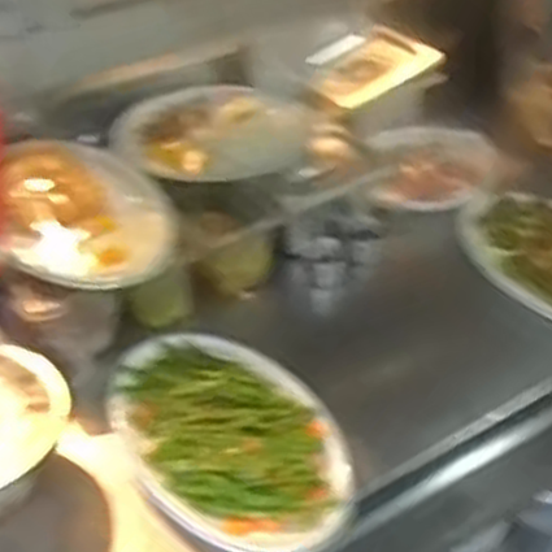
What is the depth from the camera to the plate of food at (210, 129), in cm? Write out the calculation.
Edge pixels: (109, 140), (311, 132)
True size across the line of sight: about 26.5 cm
Apparent size = sqrt((311 - 109)^2 + (140 - 132)^2) = 202 px
Focal length: about 980 px
Depth = focal length * true size / apparent size = 980 * 26.5 / 202 = 128.6 cm
